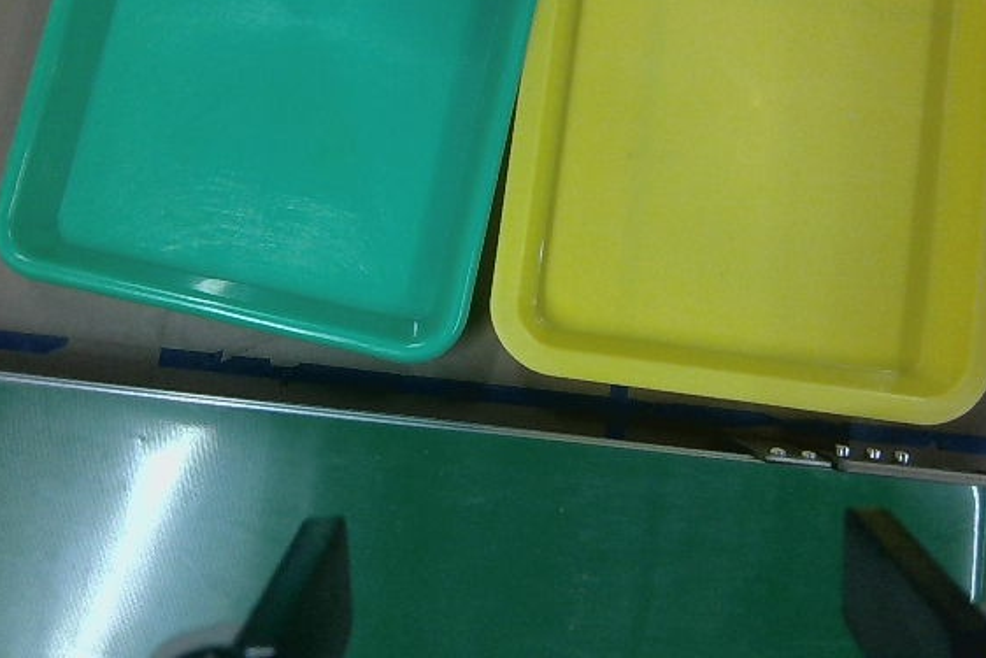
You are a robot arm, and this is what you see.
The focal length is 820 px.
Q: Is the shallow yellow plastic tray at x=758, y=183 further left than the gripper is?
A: no
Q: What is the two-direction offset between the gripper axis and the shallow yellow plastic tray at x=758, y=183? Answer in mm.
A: It's 113mm to the right and 55mm up.
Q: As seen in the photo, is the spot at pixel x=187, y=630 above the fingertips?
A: No.
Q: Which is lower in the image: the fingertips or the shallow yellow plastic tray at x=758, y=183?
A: In the image, the fingertips appear lower than the shallow yellow plastic tray at x=758, y=183.
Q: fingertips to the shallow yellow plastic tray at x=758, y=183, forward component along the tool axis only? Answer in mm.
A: Looks like 299mm.
